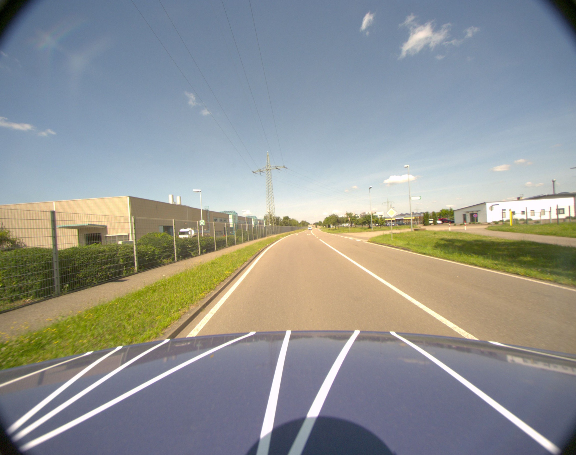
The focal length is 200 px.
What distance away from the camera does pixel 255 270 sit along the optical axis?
8.16 meters

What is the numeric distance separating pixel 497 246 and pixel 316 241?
570 inches

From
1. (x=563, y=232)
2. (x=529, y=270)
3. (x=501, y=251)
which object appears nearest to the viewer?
(x=529, y=270)

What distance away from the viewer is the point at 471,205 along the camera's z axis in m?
49.5

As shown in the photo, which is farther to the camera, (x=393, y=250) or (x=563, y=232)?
(x=563, y=232)

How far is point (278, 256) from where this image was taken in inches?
462

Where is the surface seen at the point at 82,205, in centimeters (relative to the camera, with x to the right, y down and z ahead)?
(-4046, -477, 3963)

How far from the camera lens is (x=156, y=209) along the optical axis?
4623 centimetres

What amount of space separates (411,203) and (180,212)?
54339mm

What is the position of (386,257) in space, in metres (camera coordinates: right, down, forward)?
(4.77, 1.38, 9.95)

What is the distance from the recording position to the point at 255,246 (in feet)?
56.4

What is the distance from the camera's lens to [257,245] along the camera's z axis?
57.0 ft

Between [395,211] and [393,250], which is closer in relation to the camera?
[393,250]

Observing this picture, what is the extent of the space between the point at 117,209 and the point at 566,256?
5427cm

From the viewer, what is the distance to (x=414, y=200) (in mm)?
23740

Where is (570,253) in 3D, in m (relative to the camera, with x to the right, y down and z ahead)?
(11.19, 0.94, 8.06)

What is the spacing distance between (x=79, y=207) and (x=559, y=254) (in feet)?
200

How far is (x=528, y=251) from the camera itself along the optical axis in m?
9.04

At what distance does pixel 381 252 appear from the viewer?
12.0m

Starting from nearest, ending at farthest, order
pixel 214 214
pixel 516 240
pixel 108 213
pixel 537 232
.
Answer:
pixel 516 240, pixel 537 232, pixel 108 213, pixel 214 214

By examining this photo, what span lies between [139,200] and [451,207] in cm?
9948

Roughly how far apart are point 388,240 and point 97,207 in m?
51.4

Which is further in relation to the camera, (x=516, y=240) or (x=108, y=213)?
(x=108, y=213)
